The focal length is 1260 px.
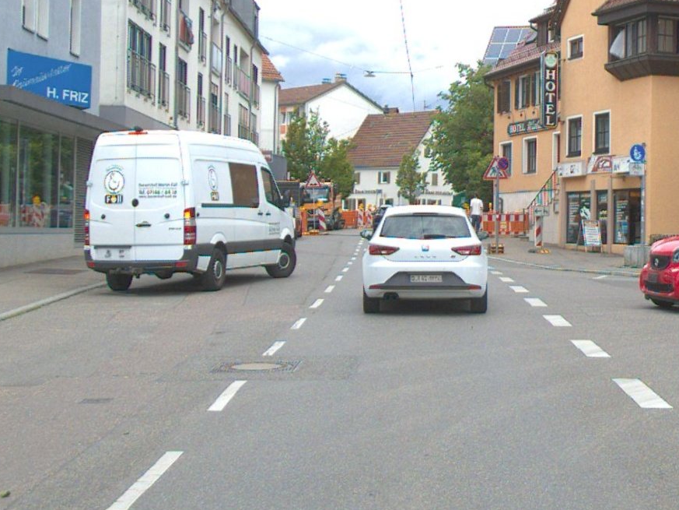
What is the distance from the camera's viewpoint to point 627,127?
40.1m

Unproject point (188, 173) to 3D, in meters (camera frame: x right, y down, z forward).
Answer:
(-2.46, -1.29, 20.98)

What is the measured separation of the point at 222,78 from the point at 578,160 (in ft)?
79.7

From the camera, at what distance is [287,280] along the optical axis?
81.7ft

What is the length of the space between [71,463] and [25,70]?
807 inches

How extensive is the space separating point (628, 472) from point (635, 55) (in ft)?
111

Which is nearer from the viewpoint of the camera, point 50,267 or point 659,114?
point 50,267

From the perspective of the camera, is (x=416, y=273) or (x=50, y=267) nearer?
(x=416, y=273)

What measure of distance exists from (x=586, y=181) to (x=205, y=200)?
24058mm

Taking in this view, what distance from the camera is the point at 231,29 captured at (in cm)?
6556

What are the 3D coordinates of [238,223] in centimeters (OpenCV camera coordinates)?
(-178, -56, 2271)

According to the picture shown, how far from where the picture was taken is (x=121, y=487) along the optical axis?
700cm

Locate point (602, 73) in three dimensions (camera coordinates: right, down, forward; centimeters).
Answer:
(889, -585, 4171)

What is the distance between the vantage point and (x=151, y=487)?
23.0 ft

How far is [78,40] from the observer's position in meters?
32.0

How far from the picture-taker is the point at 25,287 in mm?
22328

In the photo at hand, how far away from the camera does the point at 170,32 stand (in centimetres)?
4932

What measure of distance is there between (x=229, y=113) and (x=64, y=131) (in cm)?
3572

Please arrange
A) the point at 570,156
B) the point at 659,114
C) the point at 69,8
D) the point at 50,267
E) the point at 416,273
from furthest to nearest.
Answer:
the point at 570,156 → the point at 659,114 → the point at 69,8 → the point at 50,267 → the point at 416,273

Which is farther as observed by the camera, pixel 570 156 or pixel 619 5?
pixel 570 156

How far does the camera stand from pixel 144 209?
21.1m

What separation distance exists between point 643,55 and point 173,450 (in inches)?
1290

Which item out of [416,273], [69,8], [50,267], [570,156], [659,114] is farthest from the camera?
[570,156]
